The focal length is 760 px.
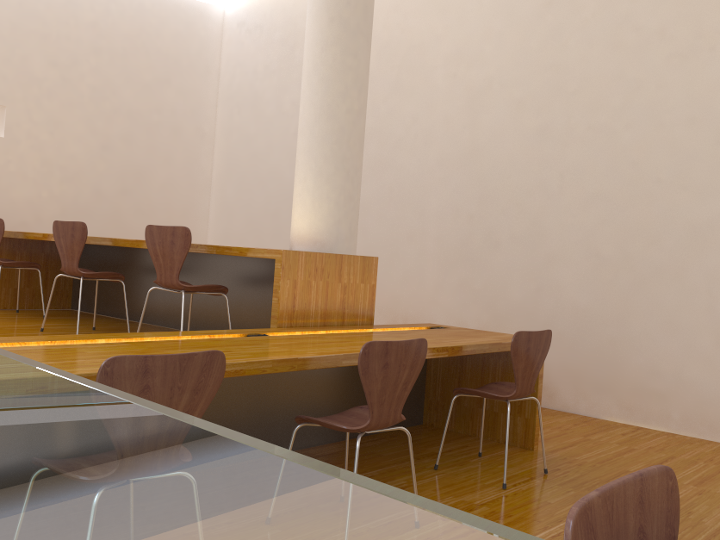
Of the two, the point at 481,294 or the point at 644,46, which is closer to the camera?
the point at 644,46

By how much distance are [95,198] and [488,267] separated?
3623 mm

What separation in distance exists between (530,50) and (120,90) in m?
3.77

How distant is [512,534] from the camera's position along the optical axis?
58 cm

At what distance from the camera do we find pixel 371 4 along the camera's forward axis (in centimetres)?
477

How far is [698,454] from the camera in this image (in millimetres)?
4425

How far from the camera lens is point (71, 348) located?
97.7 inches

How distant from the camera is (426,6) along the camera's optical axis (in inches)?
248

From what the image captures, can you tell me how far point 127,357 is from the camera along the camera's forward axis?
1.81 metres

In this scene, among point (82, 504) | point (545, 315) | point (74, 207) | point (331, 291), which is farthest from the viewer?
point (74, 207)

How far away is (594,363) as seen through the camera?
532 cm

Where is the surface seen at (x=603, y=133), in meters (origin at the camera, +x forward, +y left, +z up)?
(5.33, -1.69, 0.95)

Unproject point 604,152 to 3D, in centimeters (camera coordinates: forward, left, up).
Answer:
(532, -169, 81)

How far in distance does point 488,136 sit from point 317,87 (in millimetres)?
1754

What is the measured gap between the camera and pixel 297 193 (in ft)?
15.6

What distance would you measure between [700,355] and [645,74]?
6.17 feet

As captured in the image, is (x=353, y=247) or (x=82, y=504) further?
(x=353, y=247)

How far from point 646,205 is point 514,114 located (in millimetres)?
1224

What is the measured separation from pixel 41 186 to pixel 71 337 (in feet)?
13.9

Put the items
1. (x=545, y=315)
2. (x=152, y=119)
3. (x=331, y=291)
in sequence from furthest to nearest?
(x=152, y=119) → (x=545, y=315) → (x=331, y=291)

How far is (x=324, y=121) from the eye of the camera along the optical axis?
183 inches

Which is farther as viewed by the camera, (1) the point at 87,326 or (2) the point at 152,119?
(2) the point at 152,119

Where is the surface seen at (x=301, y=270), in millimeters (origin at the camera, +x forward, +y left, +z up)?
(3805, 295, -4)
